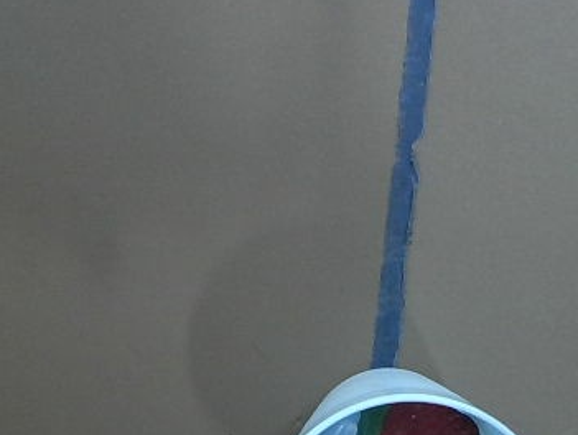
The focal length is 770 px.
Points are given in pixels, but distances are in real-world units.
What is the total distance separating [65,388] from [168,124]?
9.9 cm

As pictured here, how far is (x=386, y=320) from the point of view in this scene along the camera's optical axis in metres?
0.27

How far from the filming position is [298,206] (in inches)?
10.86

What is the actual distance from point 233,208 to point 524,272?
107 millimetres

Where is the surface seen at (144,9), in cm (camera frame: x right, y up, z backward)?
(-5.2, 7.5, -27.9)

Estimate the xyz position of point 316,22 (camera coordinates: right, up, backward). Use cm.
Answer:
(1.0, 7.1, -27.4)

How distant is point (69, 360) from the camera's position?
28.2 cm

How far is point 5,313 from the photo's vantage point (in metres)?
0.28

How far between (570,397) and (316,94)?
0.465ft

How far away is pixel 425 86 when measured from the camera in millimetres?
272

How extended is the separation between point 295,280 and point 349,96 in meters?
0.07

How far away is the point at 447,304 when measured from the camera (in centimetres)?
27.3

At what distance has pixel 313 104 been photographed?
0.28 metres

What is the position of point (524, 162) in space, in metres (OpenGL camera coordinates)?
(0.085, 0.020, -0.270)

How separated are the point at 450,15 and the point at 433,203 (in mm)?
69

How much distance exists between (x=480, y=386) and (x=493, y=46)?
0.12 meters

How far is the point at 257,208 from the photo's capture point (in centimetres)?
27.7

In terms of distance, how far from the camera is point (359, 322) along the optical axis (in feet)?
0.90
